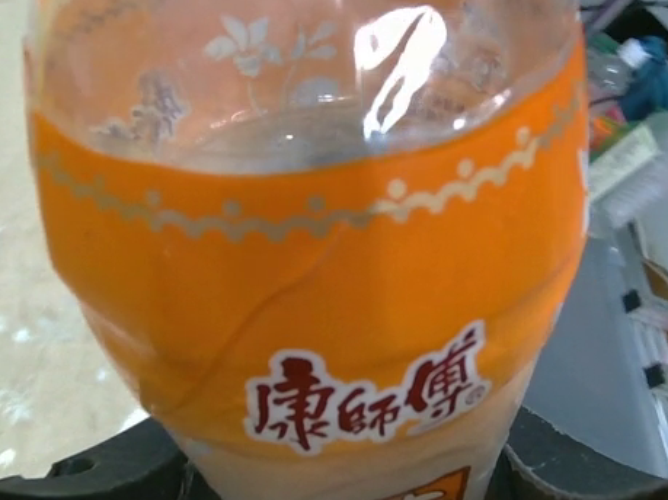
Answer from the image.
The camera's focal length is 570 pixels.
Question: Range to pixel <320, 132>? In cm, please. A rough figure will do.
Answer: Roughly 5 cm

Question: Give the 3D distance separating pixel <620, 137> and pixel <0, 455>. In cm, please. A rough figure will do.
Answer: Roughly 77 cm

Question: How far into the scene is pixel <619, 15>, counting from the camera? In cm, please. A rough figure will do.
Answer: Roughly 69 cm

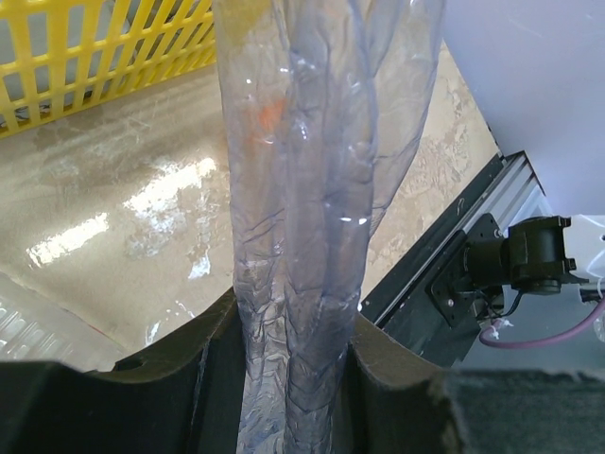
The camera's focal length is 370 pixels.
Question: Range to pixel <334, 159>? In cm, please. A rough figure will do.
Answer: Roughly 7 cm

Question: Give the 3D distance separating pixel <334, 159> and pixel <525, 327>. In cm, please. A rough figure will do.
Answer: Roughly 64 cm

Question: How far into the scene is pixel <299, 296>, counting from the camera? In cm, please. A rough figure will do.
Answer: Roughly 9 cm

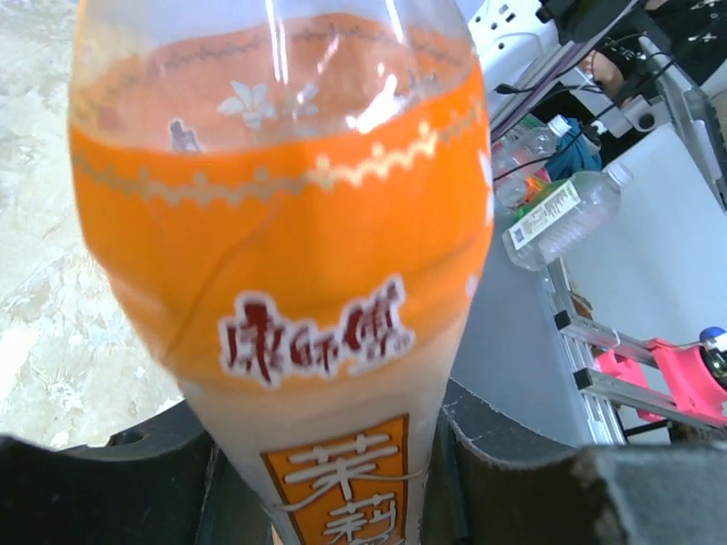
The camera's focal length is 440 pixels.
Question: Range to pixel <665, 460>? In cm, please. A rough figure will do.
Answer: Roughly 3 cm

Question: Give the 3D distance separating pixel <649, 181> and pixel <673, 320>. In cm, please. A rough figure will do.
Answer: Roughly 59 cm

Question: How far into the scene is pixel <519, 236>, counting from the camera? In cm, please. A rough figure will do.
Answer: Roughly 80 cm

